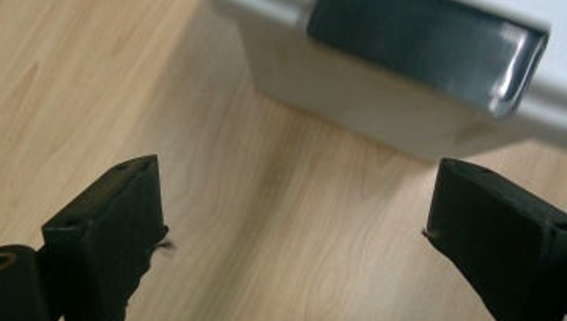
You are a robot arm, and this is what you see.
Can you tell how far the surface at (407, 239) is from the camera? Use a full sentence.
The surface at (407, 239) has a depth from the camera of 24.3 cm.
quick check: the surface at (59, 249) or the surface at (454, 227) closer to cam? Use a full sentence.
Comparing how far the surface at (59, 249) and the surface at (454, 227) are from the camera, the nearer is the surface at (59, 249).
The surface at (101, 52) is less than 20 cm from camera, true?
No
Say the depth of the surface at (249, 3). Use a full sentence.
The distance from the camera to the surface at (249, 3) is 12.4 cm.
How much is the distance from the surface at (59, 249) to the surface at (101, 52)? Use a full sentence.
The surface at (101, 52) lies at a distance from the surface at (59, 249) of about 25.1 cm.
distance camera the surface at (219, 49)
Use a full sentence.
The surface at (219, 49) appears at a camera distance of 26.5 cm.
